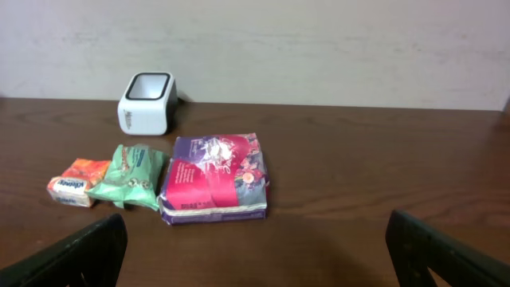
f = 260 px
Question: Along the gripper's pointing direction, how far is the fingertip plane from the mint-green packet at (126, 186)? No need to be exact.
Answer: 19 cm

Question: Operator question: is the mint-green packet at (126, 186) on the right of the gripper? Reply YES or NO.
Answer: NO

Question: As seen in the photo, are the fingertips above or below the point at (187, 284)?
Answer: above

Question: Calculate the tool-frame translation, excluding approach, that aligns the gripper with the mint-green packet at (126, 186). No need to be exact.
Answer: 15 cm left, 11 cm down

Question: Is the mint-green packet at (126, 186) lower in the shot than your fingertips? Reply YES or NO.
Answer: NO

